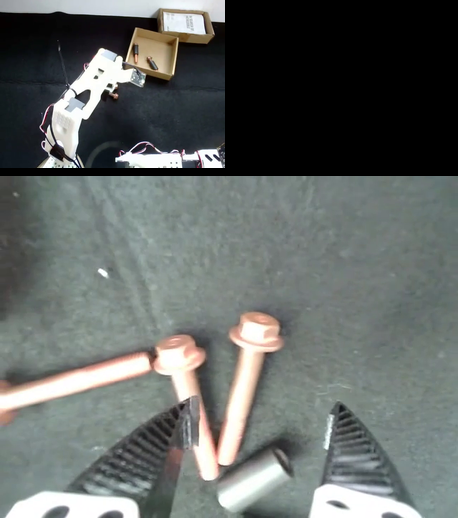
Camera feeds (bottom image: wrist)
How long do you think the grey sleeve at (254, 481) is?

approximately 4.1 cm

